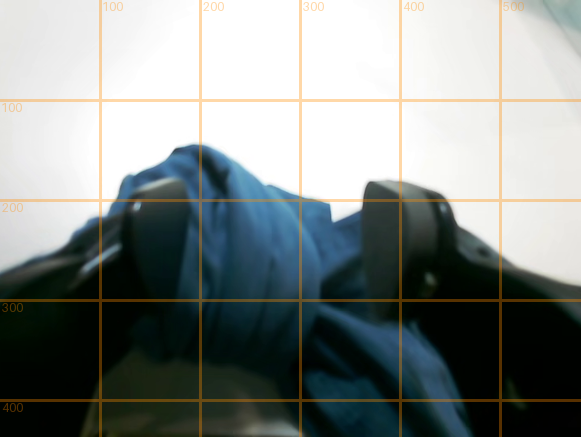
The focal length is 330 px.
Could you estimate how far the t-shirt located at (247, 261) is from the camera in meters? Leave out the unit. 0.149
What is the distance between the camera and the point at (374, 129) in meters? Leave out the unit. 0.337
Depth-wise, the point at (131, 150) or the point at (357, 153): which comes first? point at (131, 150)
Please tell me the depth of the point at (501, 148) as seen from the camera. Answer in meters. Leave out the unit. 0.376
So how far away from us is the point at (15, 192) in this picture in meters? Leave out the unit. 0.212
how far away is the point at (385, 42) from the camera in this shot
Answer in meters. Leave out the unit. 0.414
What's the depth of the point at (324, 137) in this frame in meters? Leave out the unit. 0.312
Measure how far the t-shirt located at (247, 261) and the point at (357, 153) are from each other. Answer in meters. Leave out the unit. 0.203
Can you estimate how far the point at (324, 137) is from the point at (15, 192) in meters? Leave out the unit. 0.246
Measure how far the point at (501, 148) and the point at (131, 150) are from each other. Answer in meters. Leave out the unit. 0.380
